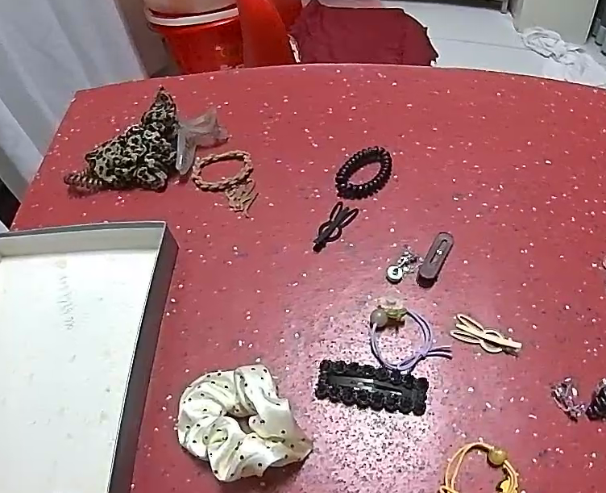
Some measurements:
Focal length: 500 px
| more remote of the surface at column 444, row 131 and the surface at column 191, row 432 | surface at column 444, row 131 |
| the surface at column 191, row 432 distance from the surface at column 599, row 199 (centimetres) | 42.8 |
| distance from the surface at column 126, row 167 to the surface at column 209, row 76 (centimetres) | 18.5 |
| lens-to-surface at column 209, row 76 distance (centimetres) | 59.2 |
